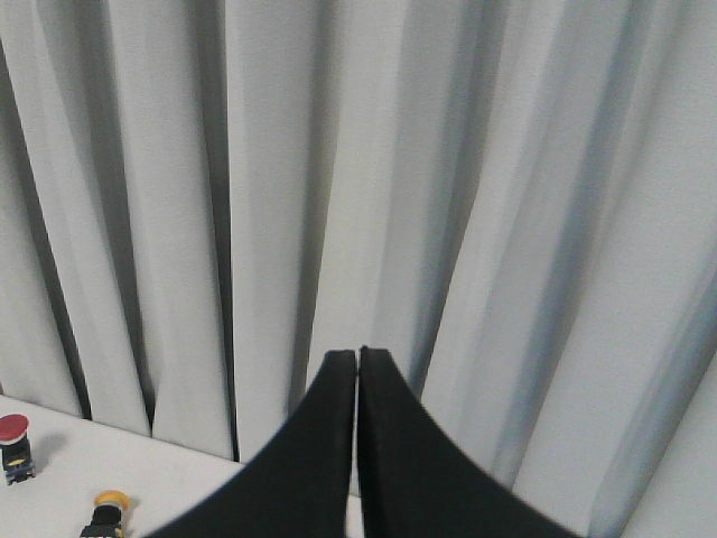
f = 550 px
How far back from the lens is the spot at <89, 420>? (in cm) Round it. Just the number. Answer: 76
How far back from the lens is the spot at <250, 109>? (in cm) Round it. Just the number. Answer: 47
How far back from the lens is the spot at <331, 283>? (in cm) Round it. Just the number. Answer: 53
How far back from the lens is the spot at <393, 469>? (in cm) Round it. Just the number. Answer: 7
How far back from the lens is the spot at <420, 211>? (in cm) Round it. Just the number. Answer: 49
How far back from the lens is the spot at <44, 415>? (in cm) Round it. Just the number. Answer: 76
